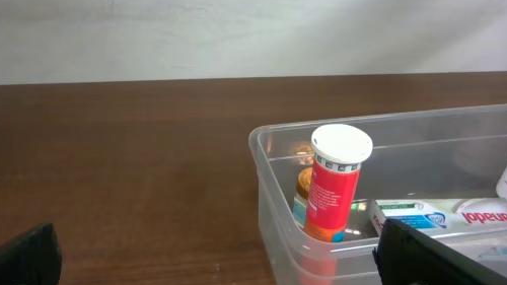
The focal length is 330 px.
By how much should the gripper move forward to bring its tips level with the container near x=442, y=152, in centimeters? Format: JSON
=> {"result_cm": 20.7}
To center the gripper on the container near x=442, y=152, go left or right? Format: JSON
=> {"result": "right"}
